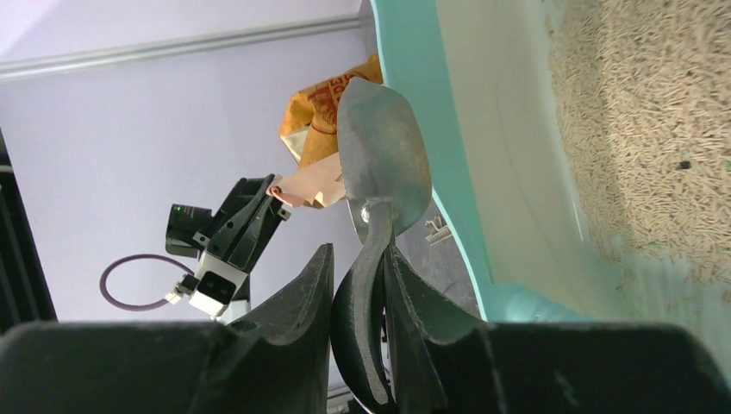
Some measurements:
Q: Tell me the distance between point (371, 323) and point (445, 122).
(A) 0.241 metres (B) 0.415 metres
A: (A) 0.241 metres
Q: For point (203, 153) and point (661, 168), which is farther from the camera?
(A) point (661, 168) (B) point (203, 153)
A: (B) point (203, 153)
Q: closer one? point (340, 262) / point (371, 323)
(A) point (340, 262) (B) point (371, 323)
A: (B) point (371, 323)
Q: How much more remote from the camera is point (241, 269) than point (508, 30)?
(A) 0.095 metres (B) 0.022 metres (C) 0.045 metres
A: (A) 0.095 metres
